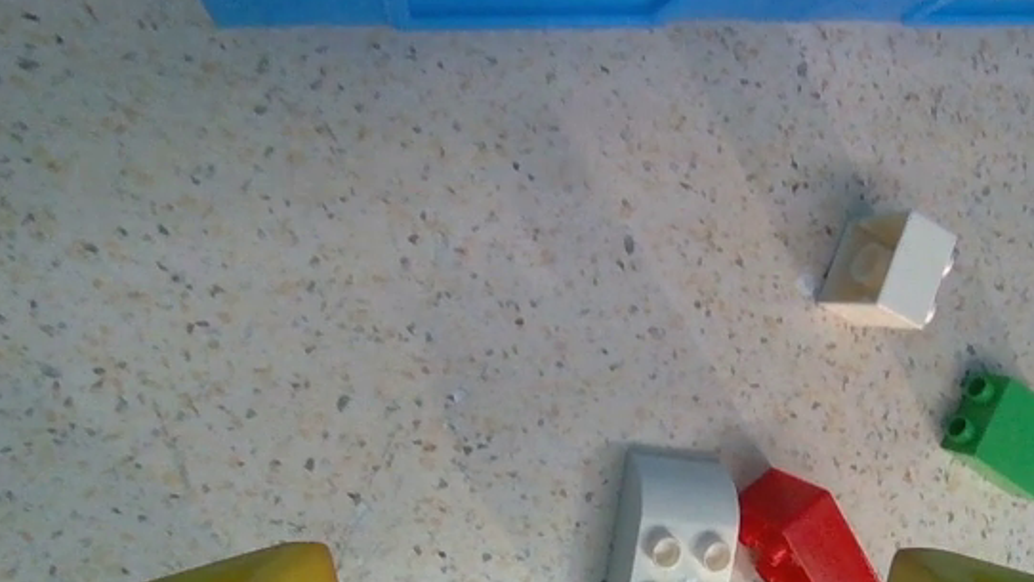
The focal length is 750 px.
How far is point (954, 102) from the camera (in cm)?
26.5
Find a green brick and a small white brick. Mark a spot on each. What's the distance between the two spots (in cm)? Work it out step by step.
Green brick: at (1010, 436), depth ~ 25.5 cm
Small white brick: at (888, 270), depth ~ 22.1 cm
Gap in the image plane ~ 7.9 cm
Depth gap = 25.5 - 22.1 = 3.4 cm
Total distance = sqrt(gap in the image plane**2 + depth gap**2) = sqrt(7.9**2 + 3.4**2) = 8.6 cm
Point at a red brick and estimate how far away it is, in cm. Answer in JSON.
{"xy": [813, 575], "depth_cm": 21.4}
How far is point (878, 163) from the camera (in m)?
0.255
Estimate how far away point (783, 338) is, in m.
0.245
